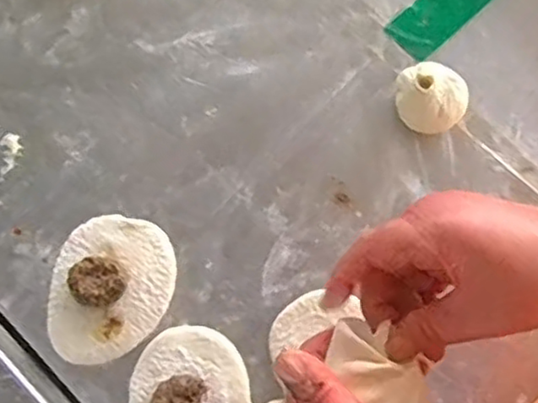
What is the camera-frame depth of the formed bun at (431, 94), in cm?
52.9
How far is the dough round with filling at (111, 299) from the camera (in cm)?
50.7
